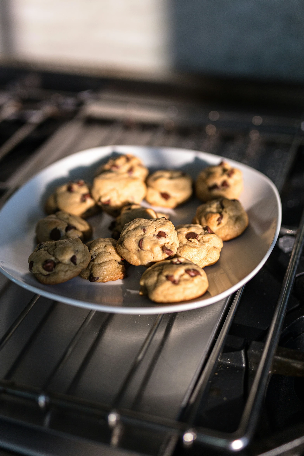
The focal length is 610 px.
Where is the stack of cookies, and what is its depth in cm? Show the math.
Location: (139, 228)
Edge pixels: (37, 241), (247, 215)
Span in pixels = sqrt((247 - 37)^2 + (241 - 215)^2) = 212 px
Actual span ≈ 19.3 cm
Depth = focal length * actual span / span in pixels = 610 * 19.3 / 212 = 55.5 cm
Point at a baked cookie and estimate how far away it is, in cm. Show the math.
Location: (173, 281)
Edge pixels: (139, 284), (207, 278)
Span in pixels = sqrt((207 - 139)^2 + (284 - 278)^2) = 68 px
Actual span ≈ 5.5 cm
Depth = focal length * actual span / span in pixels = 610 * 5.5 / 68 = 49.3 cm
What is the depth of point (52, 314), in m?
0.536
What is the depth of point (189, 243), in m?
0.534
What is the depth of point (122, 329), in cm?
51.9
